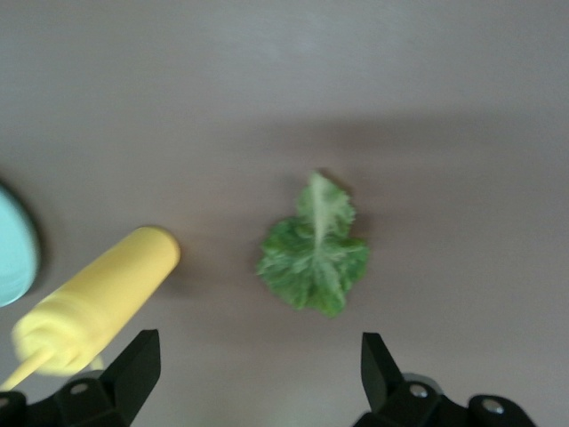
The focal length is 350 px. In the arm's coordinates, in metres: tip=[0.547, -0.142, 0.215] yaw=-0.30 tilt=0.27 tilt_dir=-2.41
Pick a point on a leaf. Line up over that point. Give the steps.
Leaf: at (314, 253)
Where the gripper would land: (302, 203)
Offset right in the image ≈ 0.013 m
Offset up in the image ≈ -0.053 m
Image right, in the arm's axes = (cos(yaw), sin(yaw)) = (cos(-0.30), sin(-0.30)) = (0.955, -0.296)
Image up, in the arm's axes = (-sin(yaw), cos(yaw)) = (0.296, 0.955)
Move = offset right × image right + offset up × image up = 0.013 × (0.955, -0.296) + (-0.053) × (0.296, 0.955) = (-0.003, -0.054) m
New position = tip + move = (0.547, -0.142) + (-0.003, -0.054) = (0.544, -0.196) m
Length of the move = √((-0.003)² + (-0.054)²) = 0.054 m
Lined up to begin with (within 0.02 m)? 0.054 ≥ 0.02, so no
